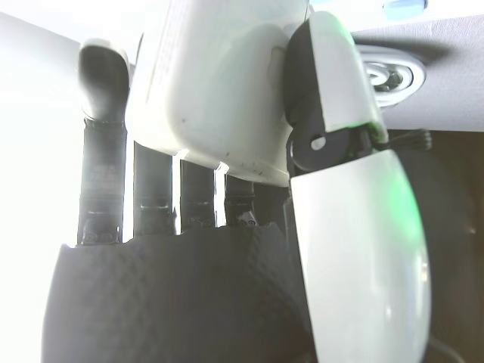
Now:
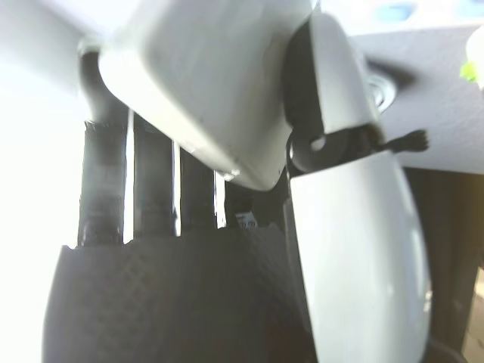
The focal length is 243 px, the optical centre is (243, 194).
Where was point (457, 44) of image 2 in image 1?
out of view
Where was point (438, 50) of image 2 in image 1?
[473, 22]
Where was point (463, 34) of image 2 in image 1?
out of view
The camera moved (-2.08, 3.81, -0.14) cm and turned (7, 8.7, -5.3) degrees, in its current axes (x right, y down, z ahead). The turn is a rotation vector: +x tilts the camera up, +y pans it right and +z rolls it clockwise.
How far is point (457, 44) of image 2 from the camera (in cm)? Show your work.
Same point in image 1: out of view, so can't triangulate
Depth ≈ 18.5 cm
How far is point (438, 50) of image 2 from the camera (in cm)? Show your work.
Same point in image 1: (473, 22)
Lens distortion: too large to triangulate
Depth ≈ 19.7 cm
